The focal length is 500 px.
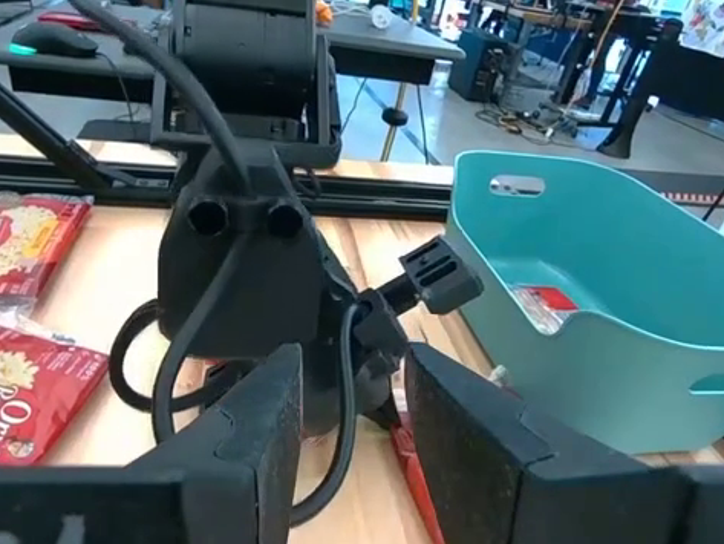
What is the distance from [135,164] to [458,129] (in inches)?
138.33

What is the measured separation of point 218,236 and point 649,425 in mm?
314

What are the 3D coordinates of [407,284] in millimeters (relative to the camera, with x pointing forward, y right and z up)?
(288, 25, -7)

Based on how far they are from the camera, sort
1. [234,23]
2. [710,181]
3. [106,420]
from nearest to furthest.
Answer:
[234,23] → [106,420] → [710,181]

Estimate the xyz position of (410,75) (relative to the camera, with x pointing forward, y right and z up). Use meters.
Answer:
(0.844, 0.080, 0.328)

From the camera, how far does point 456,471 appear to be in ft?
0.265

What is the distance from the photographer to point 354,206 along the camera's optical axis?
0.579m

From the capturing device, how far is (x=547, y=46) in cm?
427.9

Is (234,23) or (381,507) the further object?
(381,507)

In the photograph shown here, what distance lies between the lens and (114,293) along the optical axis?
1.287ft

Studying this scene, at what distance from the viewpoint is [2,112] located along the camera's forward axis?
429 mm

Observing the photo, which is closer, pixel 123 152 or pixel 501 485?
pixel 501 485

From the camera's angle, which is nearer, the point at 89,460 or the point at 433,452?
the point at 433,452

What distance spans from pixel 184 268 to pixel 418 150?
3206mm

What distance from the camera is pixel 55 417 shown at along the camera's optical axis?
27.3 cm

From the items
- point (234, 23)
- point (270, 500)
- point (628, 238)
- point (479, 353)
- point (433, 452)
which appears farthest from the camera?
point (628, 238)

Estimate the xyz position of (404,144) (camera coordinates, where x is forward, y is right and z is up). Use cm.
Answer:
(325.8, 26.8, 82.0)

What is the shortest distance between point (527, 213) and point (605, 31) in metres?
3.909

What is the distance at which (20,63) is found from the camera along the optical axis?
0.669m

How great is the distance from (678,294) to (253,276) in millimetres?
403

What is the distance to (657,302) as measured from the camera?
0.458 m

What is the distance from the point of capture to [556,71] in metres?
4.399

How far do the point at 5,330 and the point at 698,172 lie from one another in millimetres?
4624
